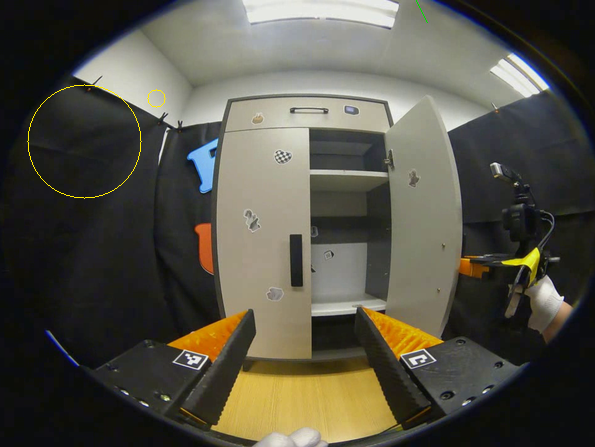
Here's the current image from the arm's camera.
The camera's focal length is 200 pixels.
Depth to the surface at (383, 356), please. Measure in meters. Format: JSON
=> {"result_m": 0.076}
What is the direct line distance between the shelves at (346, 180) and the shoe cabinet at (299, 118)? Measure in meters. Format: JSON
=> {"result_m": 0.255}
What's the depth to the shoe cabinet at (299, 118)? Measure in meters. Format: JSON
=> {"result_m": 0.504}
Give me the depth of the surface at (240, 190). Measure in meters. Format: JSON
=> {"result_m": 0.488}
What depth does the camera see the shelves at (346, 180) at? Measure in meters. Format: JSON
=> {"result_m": 0.583}
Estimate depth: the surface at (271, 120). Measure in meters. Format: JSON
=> {"result_m": 0.501}
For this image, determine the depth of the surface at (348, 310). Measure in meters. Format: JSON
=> {"result_m": 0.516}
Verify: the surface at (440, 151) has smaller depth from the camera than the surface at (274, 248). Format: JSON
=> {"result": true}
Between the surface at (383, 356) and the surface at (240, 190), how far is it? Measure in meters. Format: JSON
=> {"result_m": 0.487}
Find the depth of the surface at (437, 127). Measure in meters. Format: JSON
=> {"result_m": 0.270}
